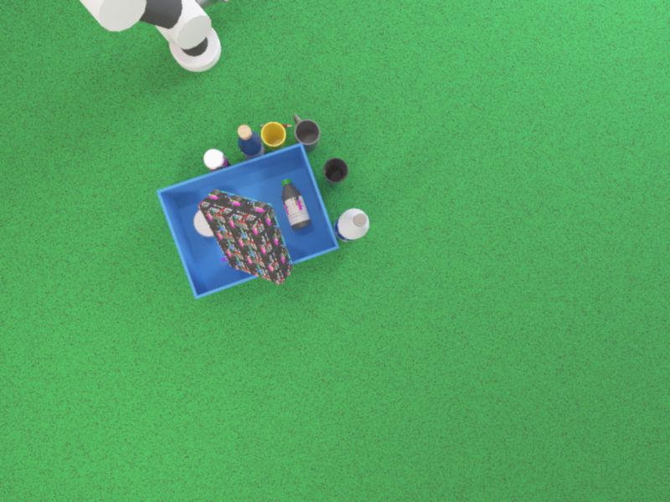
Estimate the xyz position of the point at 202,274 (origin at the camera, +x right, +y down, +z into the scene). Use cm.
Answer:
(-38.4, 6.7, 118.3)

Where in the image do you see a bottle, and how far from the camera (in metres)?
[351,225], 0.981 metres

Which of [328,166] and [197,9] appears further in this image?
[328,166]

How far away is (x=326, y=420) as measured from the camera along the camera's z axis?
120.9 centimetres

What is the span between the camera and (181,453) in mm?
1176

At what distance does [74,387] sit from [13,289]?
32.4cm

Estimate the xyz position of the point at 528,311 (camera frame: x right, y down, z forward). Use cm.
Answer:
(59.9, 18.8, 126.2)

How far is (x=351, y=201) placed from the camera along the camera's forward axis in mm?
1223

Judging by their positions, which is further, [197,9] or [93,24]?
[93,24]

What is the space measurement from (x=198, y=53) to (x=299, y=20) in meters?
0.316

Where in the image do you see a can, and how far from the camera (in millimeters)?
(215, 160), 1061 millimeters

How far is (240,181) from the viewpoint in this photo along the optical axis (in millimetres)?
1195

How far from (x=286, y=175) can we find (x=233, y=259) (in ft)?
1.011

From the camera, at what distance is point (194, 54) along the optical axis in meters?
1.147

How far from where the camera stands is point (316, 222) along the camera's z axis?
1.211m

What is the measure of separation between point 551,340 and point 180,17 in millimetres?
1364

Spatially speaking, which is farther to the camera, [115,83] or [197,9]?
[115,83]

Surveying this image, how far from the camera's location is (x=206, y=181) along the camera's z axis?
43.81 inches

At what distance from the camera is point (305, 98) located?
3.988 feet

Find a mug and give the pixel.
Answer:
(306, 133)
